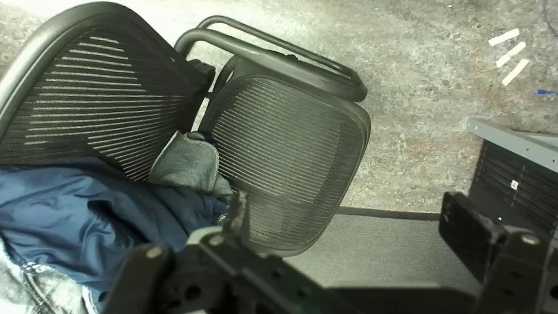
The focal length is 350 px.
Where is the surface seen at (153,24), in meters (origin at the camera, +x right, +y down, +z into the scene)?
(-0.446, -0.471, 1.261)

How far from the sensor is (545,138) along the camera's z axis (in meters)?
1.312

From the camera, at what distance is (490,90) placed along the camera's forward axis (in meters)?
1.355

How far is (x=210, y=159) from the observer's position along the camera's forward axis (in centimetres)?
82.2

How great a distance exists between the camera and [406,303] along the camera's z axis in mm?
90

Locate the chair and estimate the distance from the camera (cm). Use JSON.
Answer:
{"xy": [288, 148], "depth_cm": 97.7}

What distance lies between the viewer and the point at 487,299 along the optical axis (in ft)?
0.263

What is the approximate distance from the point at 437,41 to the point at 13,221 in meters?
1.333

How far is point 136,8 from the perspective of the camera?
124.6 centimetres

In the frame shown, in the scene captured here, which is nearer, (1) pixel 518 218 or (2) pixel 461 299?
(2) pixel 461 299

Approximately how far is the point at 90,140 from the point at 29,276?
20.6cm

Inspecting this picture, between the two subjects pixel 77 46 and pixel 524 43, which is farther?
pixel 524 43

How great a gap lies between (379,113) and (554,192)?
1.973ft

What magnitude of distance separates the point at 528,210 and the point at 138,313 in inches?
55.75

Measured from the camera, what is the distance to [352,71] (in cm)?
121.4

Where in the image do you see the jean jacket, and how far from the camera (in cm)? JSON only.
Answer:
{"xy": [99, 206], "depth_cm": 48.4}

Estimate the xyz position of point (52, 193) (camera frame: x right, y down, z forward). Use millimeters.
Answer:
(-289, 47, 452)

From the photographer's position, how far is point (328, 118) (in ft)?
3.080

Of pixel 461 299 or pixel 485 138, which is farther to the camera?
pixel 485 138
